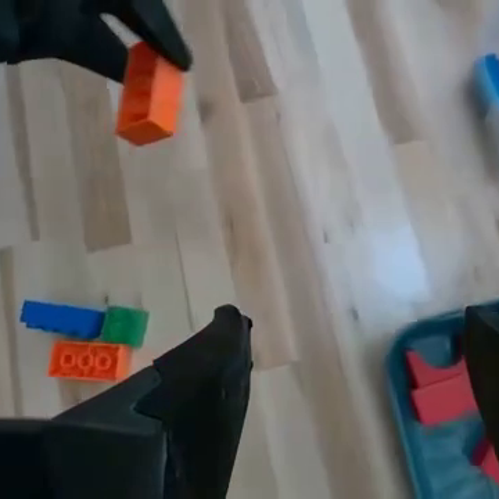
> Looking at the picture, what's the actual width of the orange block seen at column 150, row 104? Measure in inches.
Around 1.4 inches
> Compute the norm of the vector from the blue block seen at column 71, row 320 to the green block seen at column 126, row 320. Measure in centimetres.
Around 4.6 centimetres
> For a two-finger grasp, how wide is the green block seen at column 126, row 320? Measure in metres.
Around 0.036 metres
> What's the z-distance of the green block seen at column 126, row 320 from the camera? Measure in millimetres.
Around 399 millimetres
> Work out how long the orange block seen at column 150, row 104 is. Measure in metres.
Around 0.053 metres
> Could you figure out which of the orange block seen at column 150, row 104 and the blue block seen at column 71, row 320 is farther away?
The blue block
